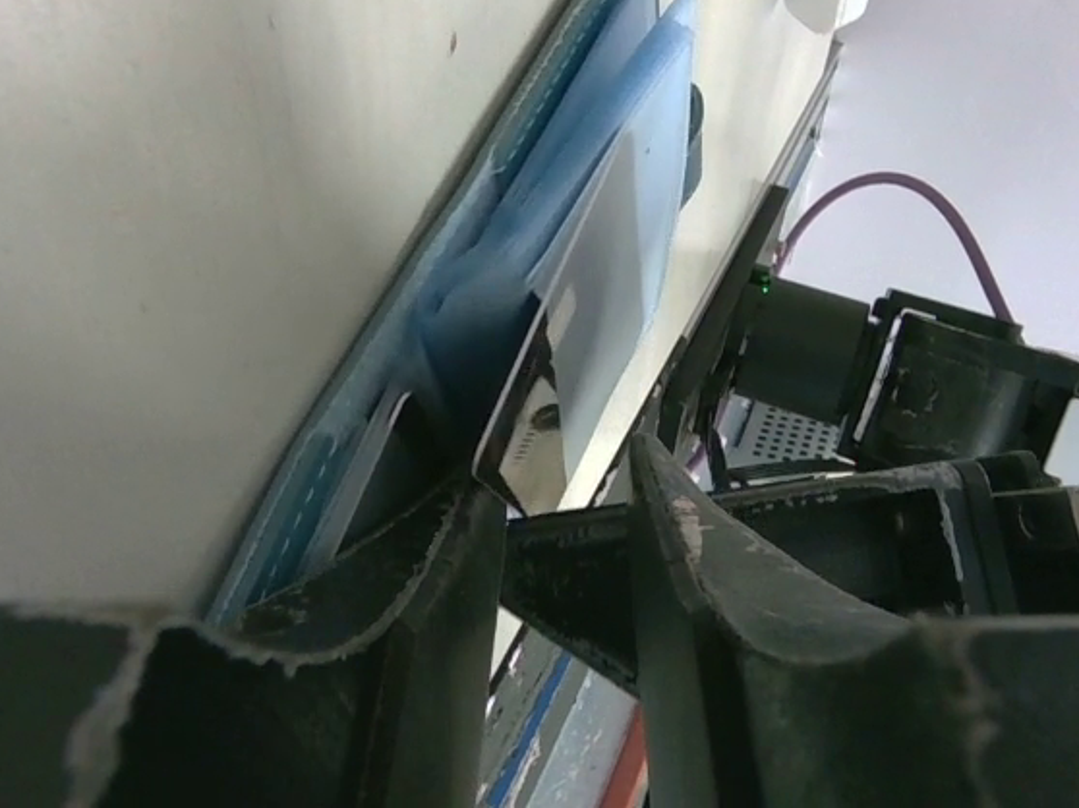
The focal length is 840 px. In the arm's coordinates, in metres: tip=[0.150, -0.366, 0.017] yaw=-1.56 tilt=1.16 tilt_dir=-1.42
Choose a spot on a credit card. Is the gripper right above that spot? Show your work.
Credit card: at (598, 287)
Going straight down, the gripper lands at: (559, 451)
Gap right in the image ≈ 0.015 m
Gap up in the image ≈ 0.026 m
Image right, in the arm's axes = (cos(yaw), sin(yaw)) = (cos(-1.56), sin(-1.56)) = (0.011, -1.000)
Image up, in the arm's axes = (-sin(yaw), cos(yaw)) = (1.000, 0.011)
Move = gap right * image right + gap up * image up = 0.015 * (0.011, -1.000) + 0.026 * (1.000, 0.011) = (0.026, -0.015) m
Goal = tip + move = (0.150, -0.366) + (0.026, -0.015) = (0.176, -0.381) m
Length of the move = sqrt(0.026^2 + (-0.015)^2) = 0.030 m
Lined up (within 0.02 m)? 0.030 >= 0.02, so no
